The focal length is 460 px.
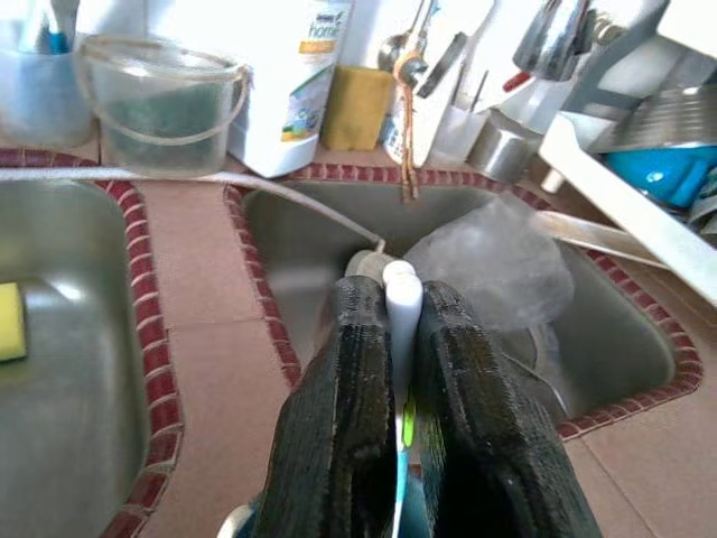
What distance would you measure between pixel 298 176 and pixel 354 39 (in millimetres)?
160

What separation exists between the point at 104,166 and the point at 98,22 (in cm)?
12.6

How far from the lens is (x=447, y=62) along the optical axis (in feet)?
1.472

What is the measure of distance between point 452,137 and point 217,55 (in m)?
0.287

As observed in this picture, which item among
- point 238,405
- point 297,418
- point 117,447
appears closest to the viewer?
point 297,418

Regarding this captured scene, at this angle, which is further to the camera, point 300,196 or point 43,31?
point 300,196

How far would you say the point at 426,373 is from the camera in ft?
0.246

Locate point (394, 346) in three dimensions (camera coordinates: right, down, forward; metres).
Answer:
(0.007, 0.016, 0.088)

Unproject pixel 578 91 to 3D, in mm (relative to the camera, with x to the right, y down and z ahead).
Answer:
(286, -231, 588)

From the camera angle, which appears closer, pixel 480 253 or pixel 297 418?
pixel 297 418

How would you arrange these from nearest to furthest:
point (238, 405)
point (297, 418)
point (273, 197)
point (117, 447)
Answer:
point (297, 418), point (238, 405), point (117, 447), point (273, 197)

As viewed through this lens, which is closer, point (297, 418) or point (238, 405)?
point (297, 418)

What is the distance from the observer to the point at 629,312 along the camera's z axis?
50.0cm

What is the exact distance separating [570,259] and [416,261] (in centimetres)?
19.3

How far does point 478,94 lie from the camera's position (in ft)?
1.809

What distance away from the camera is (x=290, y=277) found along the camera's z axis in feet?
1.806

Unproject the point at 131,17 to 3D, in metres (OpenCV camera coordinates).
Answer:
(-0.201, -0.218, 0.391)

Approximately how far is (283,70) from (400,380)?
350 mm

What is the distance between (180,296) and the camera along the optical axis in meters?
0.305

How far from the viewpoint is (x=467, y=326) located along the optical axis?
0.076m

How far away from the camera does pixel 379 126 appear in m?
0.532

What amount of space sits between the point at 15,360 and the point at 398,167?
0.436 metres

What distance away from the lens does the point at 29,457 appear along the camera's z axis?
35.1 centimetres
